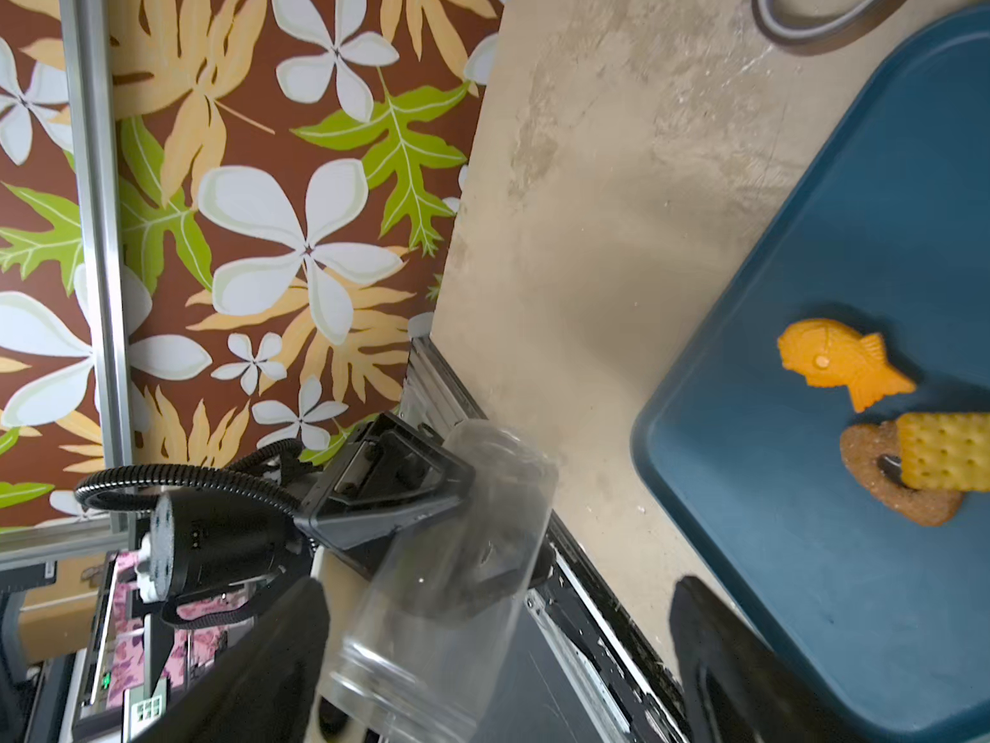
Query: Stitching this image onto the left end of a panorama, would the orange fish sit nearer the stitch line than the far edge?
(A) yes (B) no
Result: A
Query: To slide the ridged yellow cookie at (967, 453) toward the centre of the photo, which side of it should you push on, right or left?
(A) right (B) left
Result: A
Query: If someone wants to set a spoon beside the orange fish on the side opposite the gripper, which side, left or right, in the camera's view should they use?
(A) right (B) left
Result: A
